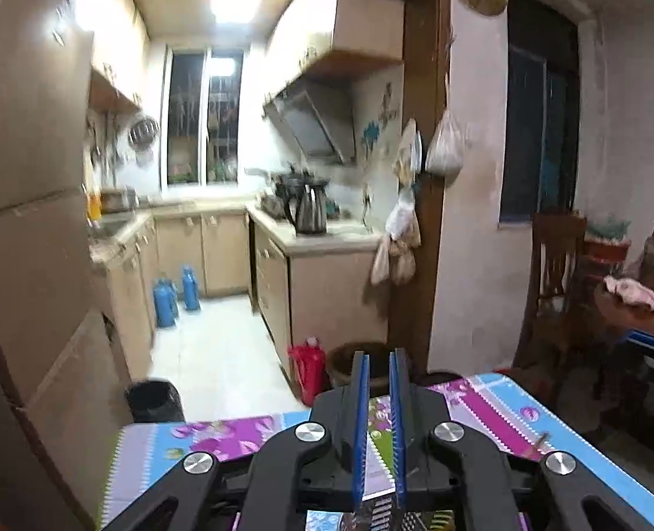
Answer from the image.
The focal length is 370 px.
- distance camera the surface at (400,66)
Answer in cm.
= 158.4
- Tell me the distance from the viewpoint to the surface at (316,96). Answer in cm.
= 206.1
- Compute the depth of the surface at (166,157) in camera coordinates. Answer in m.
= 3.095
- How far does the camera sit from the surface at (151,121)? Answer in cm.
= 283.2
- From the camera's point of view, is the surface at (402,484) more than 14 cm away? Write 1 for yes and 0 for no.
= 0
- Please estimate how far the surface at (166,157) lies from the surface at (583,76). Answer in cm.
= 345.9
